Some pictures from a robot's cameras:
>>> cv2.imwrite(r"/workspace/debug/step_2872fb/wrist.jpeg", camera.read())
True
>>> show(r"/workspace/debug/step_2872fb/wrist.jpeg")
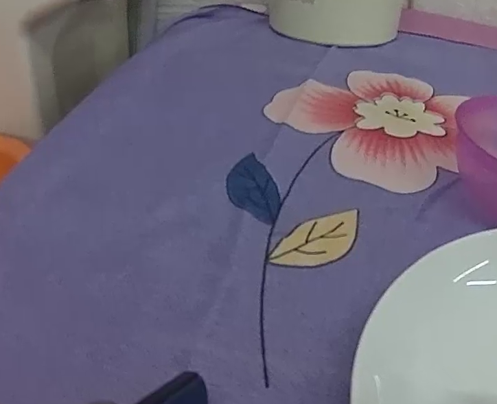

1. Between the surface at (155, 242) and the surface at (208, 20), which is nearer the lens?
the surface at (155, 242)
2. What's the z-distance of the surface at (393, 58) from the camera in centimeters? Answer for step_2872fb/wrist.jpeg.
approximately 43.0 centimetres
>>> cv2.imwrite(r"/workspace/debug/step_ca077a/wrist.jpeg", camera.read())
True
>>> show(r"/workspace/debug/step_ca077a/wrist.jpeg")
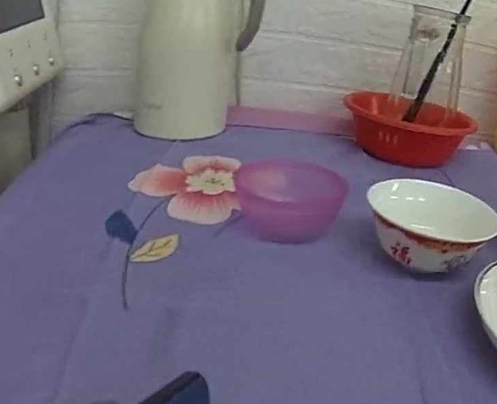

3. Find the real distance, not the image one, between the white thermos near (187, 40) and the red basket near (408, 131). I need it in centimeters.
approximately 29.6 centimetres
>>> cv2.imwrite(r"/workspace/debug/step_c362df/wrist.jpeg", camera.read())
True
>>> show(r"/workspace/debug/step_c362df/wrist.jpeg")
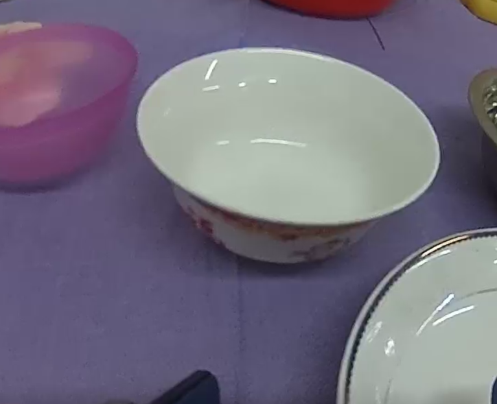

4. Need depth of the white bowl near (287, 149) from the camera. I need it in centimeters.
approximately 23.5 centimetres
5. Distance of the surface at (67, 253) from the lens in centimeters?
approximately 19.9 centimetres
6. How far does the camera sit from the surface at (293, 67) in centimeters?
approximately 22.9 centimetres
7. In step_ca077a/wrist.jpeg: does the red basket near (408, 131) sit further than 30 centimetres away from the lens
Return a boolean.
true
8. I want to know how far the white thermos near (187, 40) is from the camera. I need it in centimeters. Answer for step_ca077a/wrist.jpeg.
approximately 61.6 centimetres
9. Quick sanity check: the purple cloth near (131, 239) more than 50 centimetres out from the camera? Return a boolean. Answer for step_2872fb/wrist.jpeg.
false
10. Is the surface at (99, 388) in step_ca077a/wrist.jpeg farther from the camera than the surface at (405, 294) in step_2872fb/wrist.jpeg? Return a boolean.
true
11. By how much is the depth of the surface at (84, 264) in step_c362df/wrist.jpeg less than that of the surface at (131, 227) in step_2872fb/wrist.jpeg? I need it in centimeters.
4.2 centimetres
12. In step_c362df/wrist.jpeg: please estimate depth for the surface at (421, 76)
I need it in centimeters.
approximately 34.5 centimetres
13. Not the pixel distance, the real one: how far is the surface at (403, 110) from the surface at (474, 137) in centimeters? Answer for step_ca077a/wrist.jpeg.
approximately 24.2 centimetres
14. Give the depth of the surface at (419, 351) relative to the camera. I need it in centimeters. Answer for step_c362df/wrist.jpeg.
approximately 16.2 centimetres
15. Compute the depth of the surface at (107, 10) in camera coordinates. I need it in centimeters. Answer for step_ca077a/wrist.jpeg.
approximately 72.4 centimetres
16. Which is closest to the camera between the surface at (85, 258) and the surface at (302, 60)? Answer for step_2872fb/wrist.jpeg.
the surface at (85, 258)
